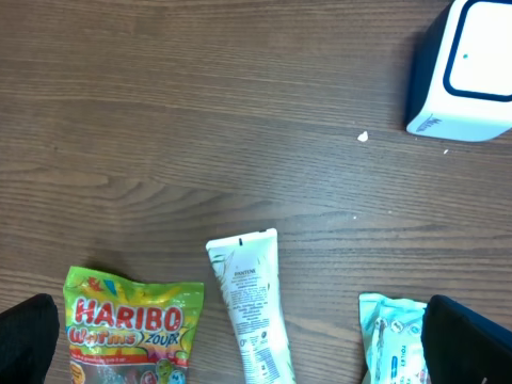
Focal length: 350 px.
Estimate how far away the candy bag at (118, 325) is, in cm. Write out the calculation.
Actual size ≈ 12.9 cm
Opposite edges: (66, 325), (196, 325)
Size in the image = 196 − 66 = 130 px
Depth = focal length × actual size / size in the image = 350 × 12.9 / 130 = 34.7 cm
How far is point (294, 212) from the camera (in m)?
0.38
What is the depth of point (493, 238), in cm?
36.6
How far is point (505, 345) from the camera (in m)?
0.07
